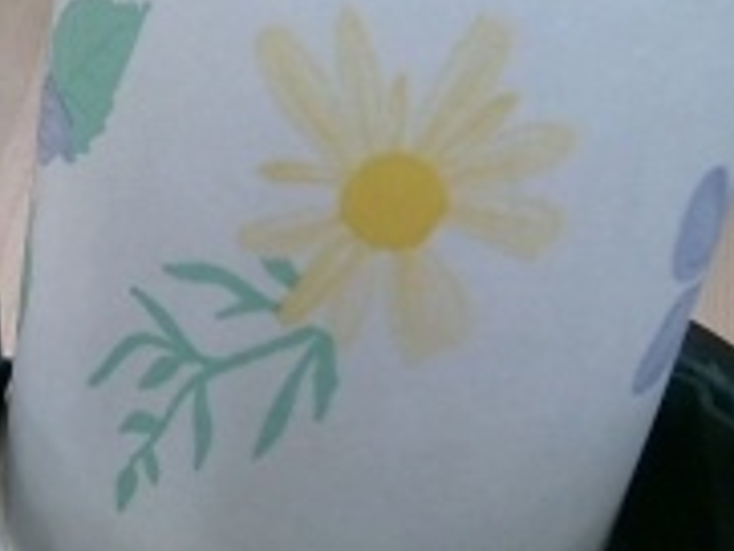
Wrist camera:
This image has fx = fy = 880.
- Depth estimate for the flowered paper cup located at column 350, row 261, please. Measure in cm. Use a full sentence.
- The distance between the lens and the flowered paper cup located at column 350, row 261 is 6.3 cm.
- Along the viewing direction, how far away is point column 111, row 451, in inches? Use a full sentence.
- In this image, the depth of point column 111, row 451 is roughly 2.8 in.
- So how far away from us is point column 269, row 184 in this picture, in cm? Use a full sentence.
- The range from the camera to point column 269, row 184 is 6.1 cm.
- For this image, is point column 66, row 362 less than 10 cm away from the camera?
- yes
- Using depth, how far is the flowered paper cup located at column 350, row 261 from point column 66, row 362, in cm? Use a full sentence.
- Between the flowered paper cup located at column 350, row 261 and point column 66, row 362, the distance is 2.6 cm.
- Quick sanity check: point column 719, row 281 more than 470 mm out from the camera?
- no
